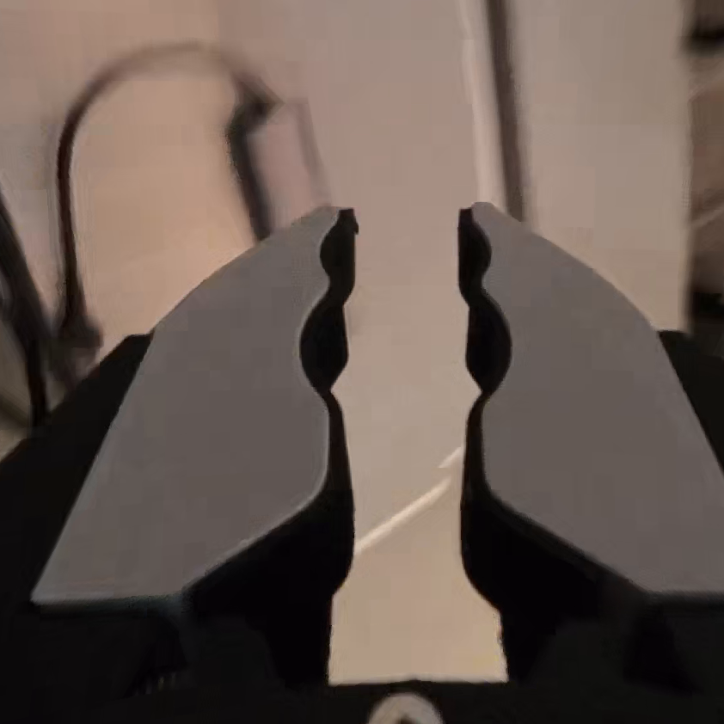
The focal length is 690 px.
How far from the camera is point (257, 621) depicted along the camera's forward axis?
76 mm

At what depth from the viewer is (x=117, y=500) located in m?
0.078

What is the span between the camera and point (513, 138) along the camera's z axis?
1.199 ft

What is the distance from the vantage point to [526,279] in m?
0.104

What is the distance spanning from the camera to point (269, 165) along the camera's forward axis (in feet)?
0.956

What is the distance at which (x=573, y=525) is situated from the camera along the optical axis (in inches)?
2.82

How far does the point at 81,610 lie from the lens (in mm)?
69

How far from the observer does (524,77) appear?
354 mm

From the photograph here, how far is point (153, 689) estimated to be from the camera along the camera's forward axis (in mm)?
68
